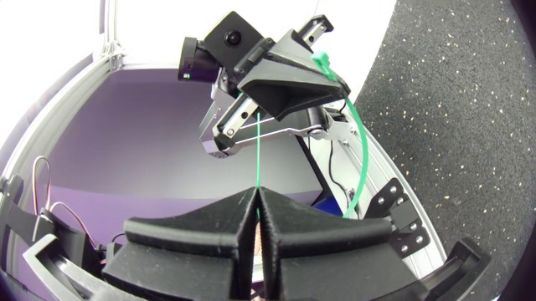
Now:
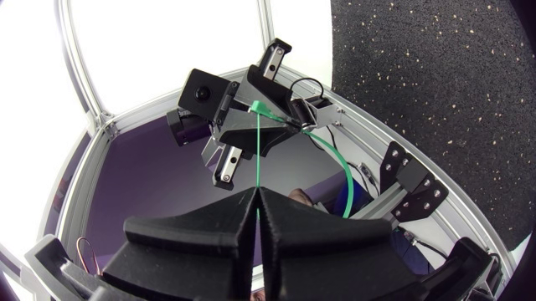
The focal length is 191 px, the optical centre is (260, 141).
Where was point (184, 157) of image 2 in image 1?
[170, 120]
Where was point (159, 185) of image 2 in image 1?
[136, 137]
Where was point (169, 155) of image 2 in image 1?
[156, 112]
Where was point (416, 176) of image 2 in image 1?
[407, 217]
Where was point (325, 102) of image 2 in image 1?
[341, 118]
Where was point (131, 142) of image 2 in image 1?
[125, 86]
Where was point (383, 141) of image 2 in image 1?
[384, 175]
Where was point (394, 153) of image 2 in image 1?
[393, 189]
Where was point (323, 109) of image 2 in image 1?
[337, 123]
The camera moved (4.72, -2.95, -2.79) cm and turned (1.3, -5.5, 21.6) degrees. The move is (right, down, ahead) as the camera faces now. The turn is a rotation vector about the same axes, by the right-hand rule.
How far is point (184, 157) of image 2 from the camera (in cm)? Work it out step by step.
Match in image 1: (170, 120)
Lens distortion: too large to triangulate
Depth ≈ 193.0 cm
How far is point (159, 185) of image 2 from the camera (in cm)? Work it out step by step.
Match in image 1: (136, 137)
Lens distortion: too large to triangulate
Depth ≈ 168.9 cm
